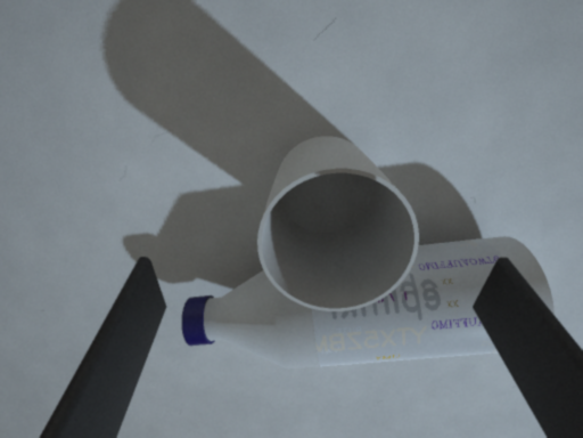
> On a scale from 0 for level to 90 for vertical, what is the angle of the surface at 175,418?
About 0 deg.
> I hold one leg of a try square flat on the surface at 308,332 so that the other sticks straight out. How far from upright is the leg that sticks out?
About 18 deg.
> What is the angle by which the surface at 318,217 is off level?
About 0 deg.
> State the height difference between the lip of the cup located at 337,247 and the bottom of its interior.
About 74 mm.
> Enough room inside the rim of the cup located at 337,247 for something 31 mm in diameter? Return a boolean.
True
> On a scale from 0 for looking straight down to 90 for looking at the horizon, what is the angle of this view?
About 23 deg.
